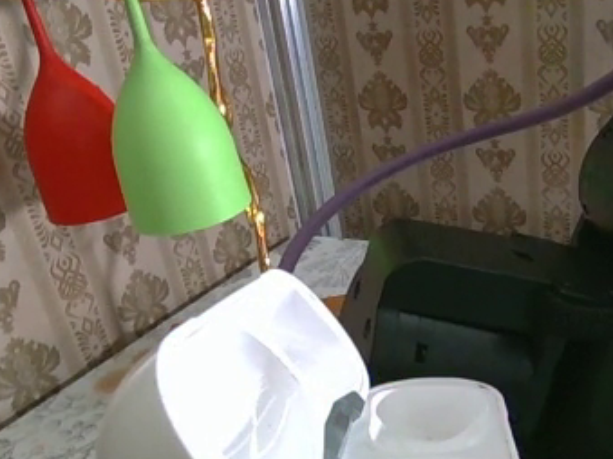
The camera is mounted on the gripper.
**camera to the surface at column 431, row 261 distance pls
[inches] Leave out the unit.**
8

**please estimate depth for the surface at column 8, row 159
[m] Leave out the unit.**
0.64

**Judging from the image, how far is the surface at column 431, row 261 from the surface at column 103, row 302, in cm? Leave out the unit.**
58

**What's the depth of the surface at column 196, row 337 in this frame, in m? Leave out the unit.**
0.06

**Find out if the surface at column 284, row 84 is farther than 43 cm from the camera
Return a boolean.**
True

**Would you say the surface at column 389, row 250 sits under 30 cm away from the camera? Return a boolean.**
True

